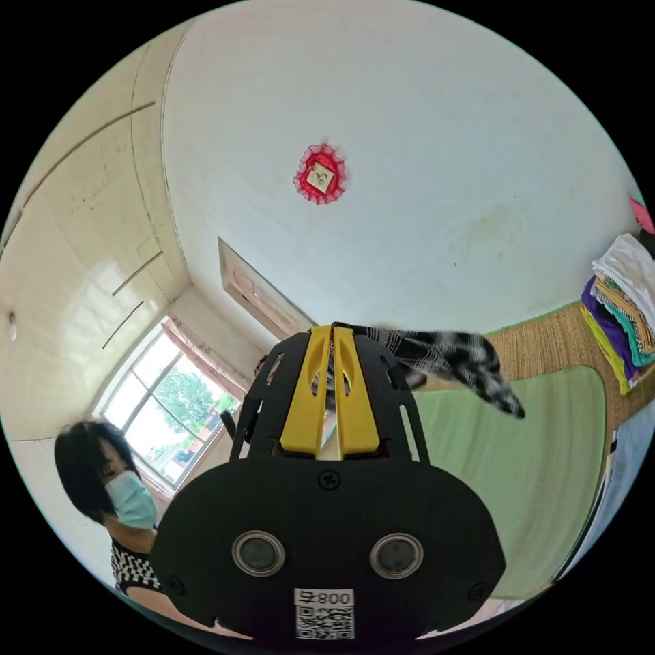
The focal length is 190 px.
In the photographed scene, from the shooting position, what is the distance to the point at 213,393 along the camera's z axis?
2.58 m

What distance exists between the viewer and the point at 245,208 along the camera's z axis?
0.97 meters

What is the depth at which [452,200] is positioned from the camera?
45.5 centimetres

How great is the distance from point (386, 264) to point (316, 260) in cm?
41.5

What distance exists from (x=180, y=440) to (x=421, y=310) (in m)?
3.56

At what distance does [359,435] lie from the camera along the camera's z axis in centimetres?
6.2

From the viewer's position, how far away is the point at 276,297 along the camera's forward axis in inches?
63.50

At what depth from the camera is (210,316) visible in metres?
2.70

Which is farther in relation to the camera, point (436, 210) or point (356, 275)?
point (356, 275)

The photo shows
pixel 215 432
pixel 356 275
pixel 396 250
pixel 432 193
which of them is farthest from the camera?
pixel 215 432

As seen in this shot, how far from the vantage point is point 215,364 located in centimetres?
254.7

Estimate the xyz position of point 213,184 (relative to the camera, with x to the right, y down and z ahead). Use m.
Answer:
(-0.783, -0.992, 0.906)

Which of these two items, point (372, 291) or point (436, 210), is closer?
point (436, 210)

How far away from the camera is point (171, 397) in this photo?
2.29 meters

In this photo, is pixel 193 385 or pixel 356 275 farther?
pixel 193 385

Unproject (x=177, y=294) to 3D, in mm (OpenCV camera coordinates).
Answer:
(-2528, -629, 2529)

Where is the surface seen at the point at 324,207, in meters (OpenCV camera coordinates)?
(-0.026, -0.554, 0.744)

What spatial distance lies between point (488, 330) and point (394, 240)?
0.59m

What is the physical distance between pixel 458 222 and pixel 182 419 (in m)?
3.70

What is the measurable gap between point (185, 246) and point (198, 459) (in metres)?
3.00

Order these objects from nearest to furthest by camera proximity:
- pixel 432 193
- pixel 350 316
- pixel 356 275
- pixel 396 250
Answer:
pixel 432 193 < pixel 396 250 < pixel 356 275 < pixel 350 316

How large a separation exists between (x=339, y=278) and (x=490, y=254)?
2.463 feet

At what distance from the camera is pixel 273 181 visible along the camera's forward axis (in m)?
0.74
